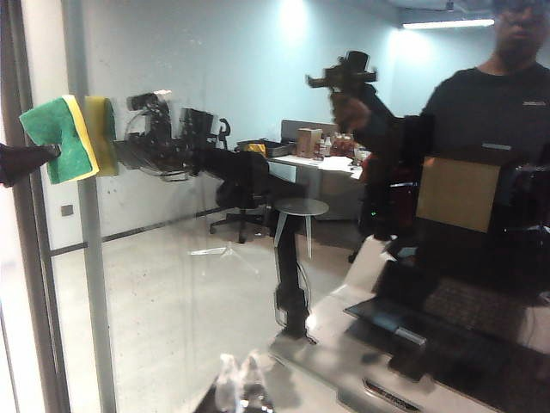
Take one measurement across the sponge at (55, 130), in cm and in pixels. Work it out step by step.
True size ~ 10.3 cm
Edges: (45, 103), (75, 179)
Size in the image = sqrt((75 - 45)**2 + (179 - 103)**2) = 82 px
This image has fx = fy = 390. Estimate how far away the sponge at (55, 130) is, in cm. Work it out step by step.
Depth = focal length * true size / size in the image = 390 * 10.3 / 82 = 49.0 cm
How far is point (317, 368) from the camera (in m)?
1.008
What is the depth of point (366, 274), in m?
1.399
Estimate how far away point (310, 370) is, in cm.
100.8
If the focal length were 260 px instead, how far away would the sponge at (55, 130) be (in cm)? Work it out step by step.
Depth = focal length * true size / size in the image = 260 * 10.3 / 82 = 32.7 cm
